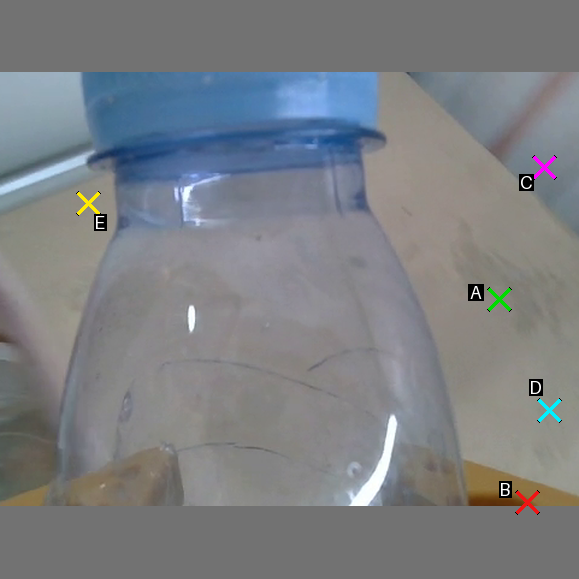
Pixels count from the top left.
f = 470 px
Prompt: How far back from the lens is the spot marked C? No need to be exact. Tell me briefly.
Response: 779 millimeters from the camera.

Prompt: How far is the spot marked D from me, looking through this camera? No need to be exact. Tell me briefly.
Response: Maybe 565 millimeters.

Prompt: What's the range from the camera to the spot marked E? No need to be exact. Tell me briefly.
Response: 555 millimeters, roughly.

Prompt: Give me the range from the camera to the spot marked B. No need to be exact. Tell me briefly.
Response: That's 69 millimeters.

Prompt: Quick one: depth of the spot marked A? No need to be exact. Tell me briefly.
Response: About 628 millimeters from the camera.

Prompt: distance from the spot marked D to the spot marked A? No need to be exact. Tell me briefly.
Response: About 151 millimeters apart.

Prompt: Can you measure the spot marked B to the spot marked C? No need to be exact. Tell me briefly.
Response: I'd say 840 millimeters.

